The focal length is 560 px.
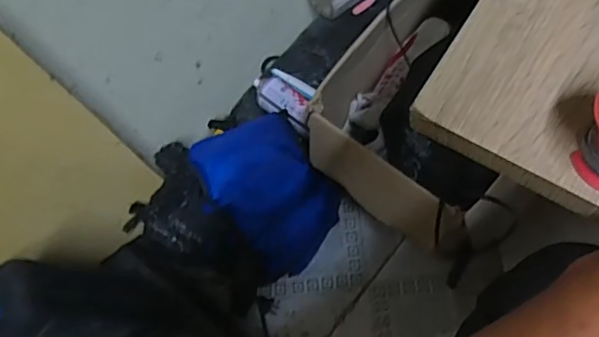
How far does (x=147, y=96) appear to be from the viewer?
0.954 m

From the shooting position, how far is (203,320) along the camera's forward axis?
0.918m

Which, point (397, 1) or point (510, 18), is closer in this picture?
point (510, 18)

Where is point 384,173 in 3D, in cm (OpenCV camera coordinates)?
(12.4, 0.7, 79.6)

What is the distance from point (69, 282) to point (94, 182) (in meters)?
0.240

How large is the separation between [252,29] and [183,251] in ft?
1.392

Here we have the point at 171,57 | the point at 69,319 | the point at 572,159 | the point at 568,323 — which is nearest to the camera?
the point at 568,323

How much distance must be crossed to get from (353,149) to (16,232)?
1.614ft

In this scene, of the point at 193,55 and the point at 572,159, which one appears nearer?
the point at 572,159

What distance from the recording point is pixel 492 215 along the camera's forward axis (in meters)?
0.737

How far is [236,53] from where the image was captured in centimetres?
106.3

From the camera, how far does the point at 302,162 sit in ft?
3.176

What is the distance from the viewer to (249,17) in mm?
1022

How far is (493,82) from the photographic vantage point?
0.342 meters

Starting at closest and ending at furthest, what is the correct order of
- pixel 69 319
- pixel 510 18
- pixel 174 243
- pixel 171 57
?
pixel 510 18, pixel 69 319, pixel 171 57, pixel 174 243

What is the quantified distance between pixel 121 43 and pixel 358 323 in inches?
24.12

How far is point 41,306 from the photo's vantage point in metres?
0.682

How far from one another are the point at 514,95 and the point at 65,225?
778mm

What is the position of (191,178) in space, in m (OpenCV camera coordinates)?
(-0.176, 0.017, 0.978)

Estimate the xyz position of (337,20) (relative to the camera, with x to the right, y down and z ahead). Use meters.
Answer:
(0.080, -0.297, 1.121)

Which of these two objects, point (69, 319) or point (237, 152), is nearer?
point (69, 319)

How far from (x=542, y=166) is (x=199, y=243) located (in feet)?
2.560

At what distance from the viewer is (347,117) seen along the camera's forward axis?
94.7cm
